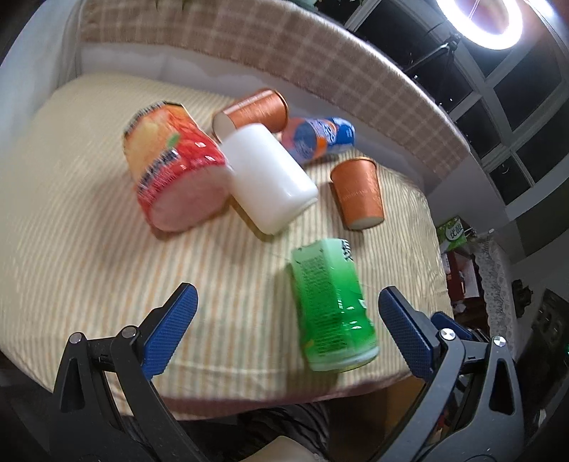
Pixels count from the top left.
1. Find the distance between the white cup and the camera. In cm, please. No need to be exact.
19 cm
2. Where in the image do you see a red-orange cup, and how far from the camera (in cm)?
[174, 166], 13 cm
3. Where in the image do you see a green cup, and how far from the camera (in cm)?
[332, 305], 17 cm
4. What's the depth to the blue-orange cup in cm? No need to be exact.
27 cm
5. Straight-line distance, the spot at pixel [146, 231] to the spot at pixel [331, 51] in cm? No need to be exact.
36 cm
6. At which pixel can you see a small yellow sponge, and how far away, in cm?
not in frame
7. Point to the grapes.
grapes not found
